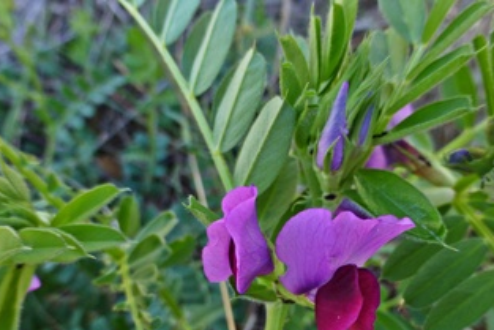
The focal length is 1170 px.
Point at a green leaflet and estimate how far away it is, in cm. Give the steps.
Location: (240, 101)
Edge pixels: (221, 150), (258, 54)
Size in the image = √((258 - 221)² + (150 - 54)²) = 103 px
Actual size ≈ 1.9 cm
Distance from the camera = focal length · actual size / size in the image = 1170 · 1.9 / 103 = 21.6 cm
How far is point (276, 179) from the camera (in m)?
0.206
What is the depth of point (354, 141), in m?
0.197
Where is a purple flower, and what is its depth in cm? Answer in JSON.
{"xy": [336, 266], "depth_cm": 19.7}
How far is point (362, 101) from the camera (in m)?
0.192
